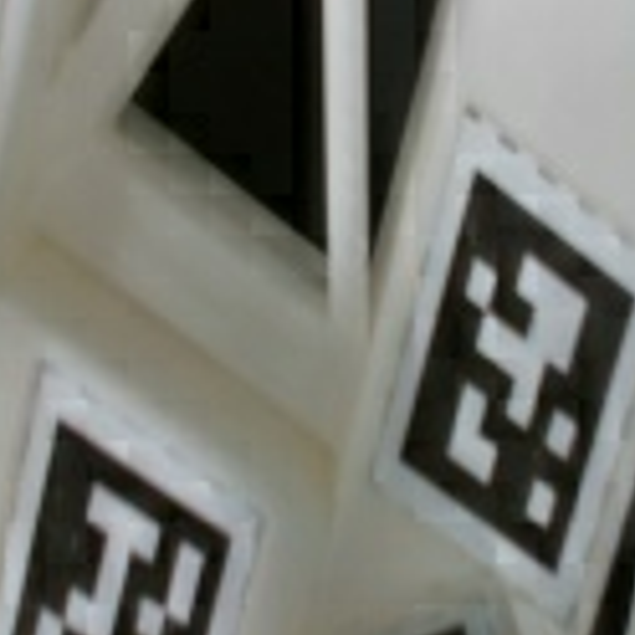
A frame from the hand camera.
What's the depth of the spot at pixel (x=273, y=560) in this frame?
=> 9.1cm
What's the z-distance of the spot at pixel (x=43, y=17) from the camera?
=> 8.6cm
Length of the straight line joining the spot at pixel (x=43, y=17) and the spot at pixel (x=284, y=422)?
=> 3.5cm
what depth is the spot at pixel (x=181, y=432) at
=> 8.9cm
